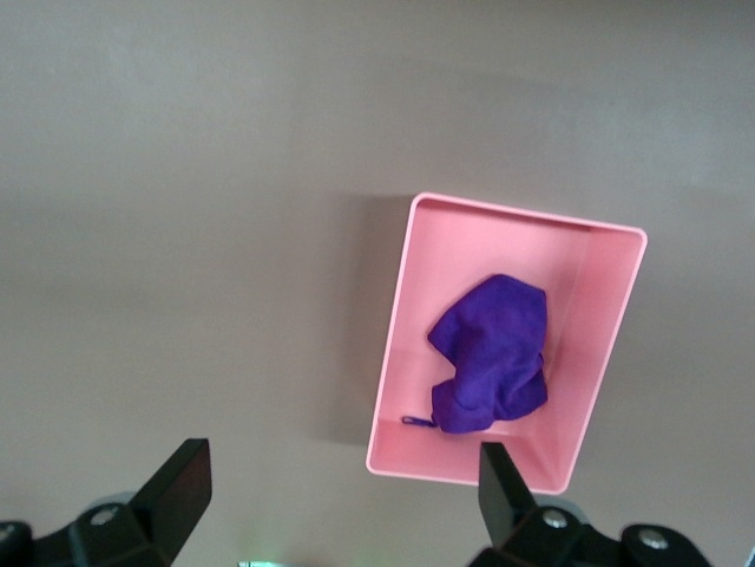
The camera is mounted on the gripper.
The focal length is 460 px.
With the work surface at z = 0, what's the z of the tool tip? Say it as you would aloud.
forty centimetres
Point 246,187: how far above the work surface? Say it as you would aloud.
zero centimetres
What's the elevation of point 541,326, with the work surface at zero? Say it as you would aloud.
two centimetres
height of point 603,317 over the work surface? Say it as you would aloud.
seven centimetres
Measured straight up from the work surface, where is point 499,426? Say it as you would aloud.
zero centimetres
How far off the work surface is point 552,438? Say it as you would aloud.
five centimetres
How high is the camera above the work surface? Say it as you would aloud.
fifty-four centimetres
